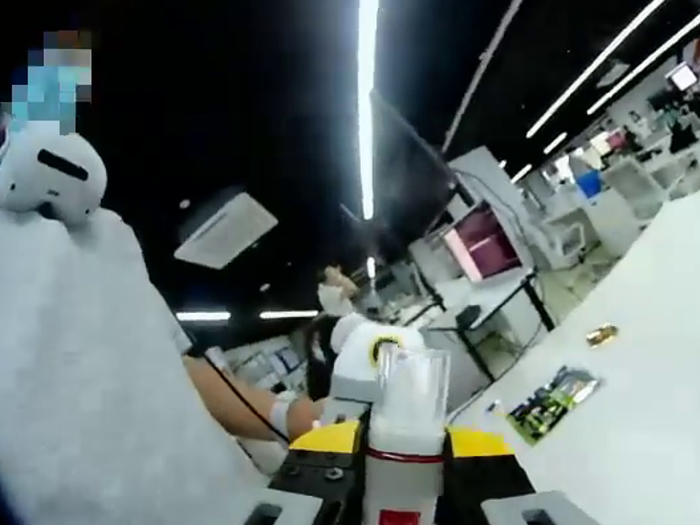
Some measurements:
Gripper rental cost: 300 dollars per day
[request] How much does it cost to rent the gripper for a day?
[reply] 300 dollars
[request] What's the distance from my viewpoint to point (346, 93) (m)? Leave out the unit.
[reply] 2.16
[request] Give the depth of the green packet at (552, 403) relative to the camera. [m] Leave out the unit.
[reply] 0.30
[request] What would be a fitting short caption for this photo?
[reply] Gripper at work in an office
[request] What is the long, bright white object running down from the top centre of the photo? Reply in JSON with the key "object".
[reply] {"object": "ceiling strip light"}
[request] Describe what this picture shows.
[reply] A tilted wide-angle view of an office with a dark ceiling and strip lights, where a gripper holds a clear-topped container near a white table and a person in a pale top is at the left.
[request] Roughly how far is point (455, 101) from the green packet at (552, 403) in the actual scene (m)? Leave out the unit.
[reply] 3.73
